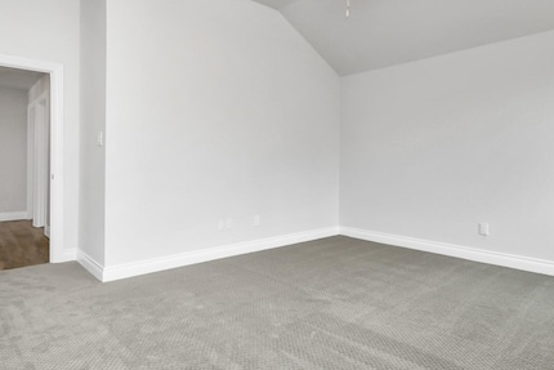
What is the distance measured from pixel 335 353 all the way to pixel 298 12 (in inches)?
159

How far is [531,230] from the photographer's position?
12.5ft

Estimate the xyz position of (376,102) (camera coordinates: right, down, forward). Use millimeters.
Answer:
(1462, -1210, 5218)

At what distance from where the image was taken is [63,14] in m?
4.08

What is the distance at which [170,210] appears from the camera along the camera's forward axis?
400 centimetres

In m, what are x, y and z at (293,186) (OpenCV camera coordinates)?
(0.24, 0.00, 5.21)

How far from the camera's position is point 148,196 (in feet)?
12.6

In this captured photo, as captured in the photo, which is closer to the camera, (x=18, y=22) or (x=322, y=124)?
(x=18, y=22)

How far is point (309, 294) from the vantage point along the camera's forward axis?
324 cm

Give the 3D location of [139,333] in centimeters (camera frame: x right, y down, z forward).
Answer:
(-88, 95, 255)

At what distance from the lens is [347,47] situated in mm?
4953

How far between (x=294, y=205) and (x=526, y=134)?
2940mm

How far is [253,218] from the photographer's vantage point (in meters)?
4.75

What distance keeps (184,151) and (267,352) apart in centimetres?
245

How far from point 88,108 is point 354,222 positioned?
3835mm

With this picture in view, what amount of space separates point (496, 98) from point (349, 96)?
7.06ft

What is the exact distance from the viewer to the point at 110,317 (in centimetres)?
280

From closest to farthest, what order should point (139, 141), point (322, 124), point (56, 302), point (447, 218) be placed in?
point (56, 302) → point (139, 141) → point (447, 218) → point (322, 124)

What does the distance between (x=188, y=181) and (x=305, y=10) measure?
2597 millimetres

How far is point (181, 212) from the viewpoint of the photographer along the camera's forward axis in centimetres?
408

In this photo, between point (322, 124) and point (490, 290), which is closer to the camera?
point (490, 290)

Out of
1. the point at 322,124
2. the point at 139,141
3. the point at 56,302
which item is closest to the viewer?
the point at 56,302

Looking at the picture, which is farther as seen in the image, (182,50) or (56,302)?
(182,50)
